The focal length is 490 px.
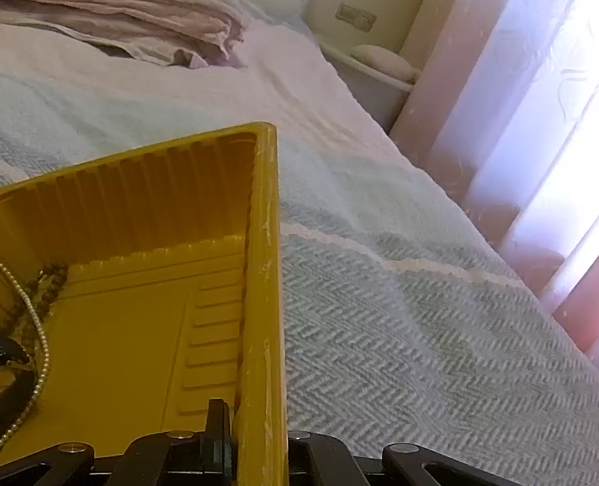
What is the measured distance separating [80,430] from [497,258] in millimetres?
520

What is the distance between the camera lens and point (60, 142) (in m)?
0.43

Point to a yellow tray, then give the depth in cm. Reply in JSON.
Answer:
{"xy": [130, 293], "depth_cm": 26.8}

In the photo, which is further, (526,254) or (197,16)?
(526,254)

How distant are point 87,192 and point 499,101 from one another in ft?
4.68

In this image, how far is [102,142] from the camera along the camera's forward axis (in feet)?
1.53

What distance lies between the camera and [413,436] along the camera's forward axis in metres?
0.29

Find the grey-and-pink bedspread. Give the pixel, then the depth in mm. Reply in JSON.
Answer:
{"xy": [367, 314], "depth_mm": 370}

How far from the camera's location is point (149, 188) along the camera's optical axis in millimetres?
288

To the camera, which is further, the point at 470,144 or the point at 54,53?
the point at 470,144

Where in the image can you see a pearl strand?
[45,352]

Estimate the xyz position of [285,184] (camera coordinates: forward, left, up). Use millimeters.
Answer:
(517, 13, 61)

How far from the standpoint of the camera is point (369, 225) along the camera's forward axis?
1.729 feet

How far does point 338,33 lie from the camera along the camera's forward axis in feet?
6.58

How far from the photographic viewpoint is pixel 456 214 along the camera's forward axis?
64.8cm

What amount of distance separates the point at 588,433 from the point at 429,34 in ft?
5.87

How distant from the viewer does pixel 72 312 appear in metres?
0.26

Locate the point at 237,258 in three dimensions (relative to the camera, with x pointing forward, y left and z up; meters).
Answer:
(0.277, 0.034, -0.008)

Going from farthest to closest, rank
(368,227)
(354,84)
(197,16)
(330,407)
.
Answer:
(354,84) → (197,16) → (368,227) → (330,407)

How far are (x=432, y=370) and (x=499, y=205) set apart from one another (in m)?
1.13
